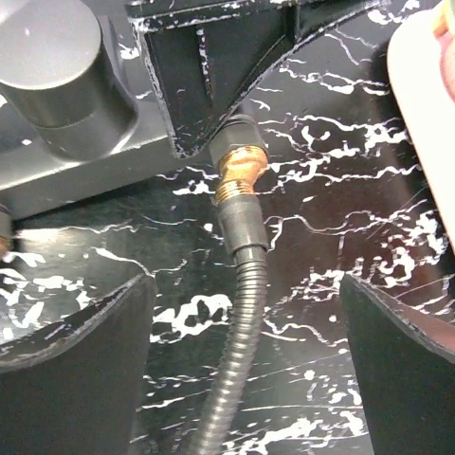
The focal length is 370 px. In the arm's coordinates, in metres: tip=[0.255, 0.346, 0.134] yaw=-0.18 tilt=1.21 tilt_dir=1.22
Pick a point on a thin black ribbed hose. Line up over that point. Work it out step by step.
Thin black ribbed hose: at (221, 405)
Where the gripper would land: (230, 285)
Offset right in the image ≈ -0.002 m
Offset up in the image ≈ -0.048 m
Image right, in the arm's axes = (cos(yaw), sin(yaw)) = (cos(-0.18), sin(-0.18)) = (0.984, -0.179)
Image up, in the arm's axes = (-sin(yaw), cos(yaw)) = (0.179, 0.984)
Move = offset right × image right + offset up × image up = -0.002 × (0.984, -0.179) + (-0.048) × (0.179, 0.984) = (-0.011, -0.047) m
Target = tip + move = (0.255, 0.346) + (-0.011, -0.047) = (0.244, 0.299) m
Distance to move = √((-0.011)² + (-0.047)²) = 0.048 m
Lined up already (within 0.02 m)? 0.048 ≥ 0.02, so no
